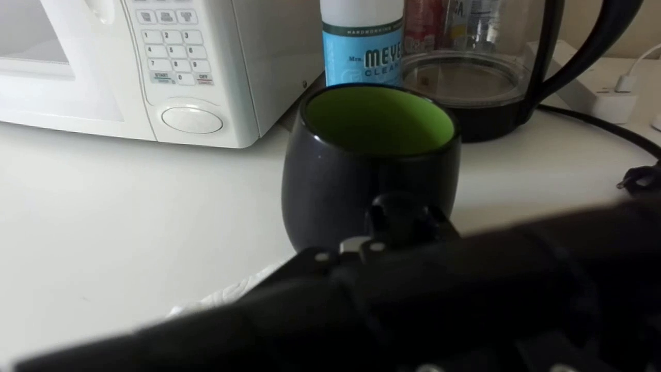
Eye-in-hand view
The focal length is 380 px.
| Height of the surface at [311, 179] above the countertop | 10.0 centimeters |
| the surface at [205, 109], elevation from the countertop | 5.9 centimeters |
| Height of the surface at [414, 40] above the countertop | 3.3 centimeters |
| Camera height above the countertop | 20.9 centimeters |
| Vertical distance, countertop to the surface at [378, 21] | 13.8 centimeters |
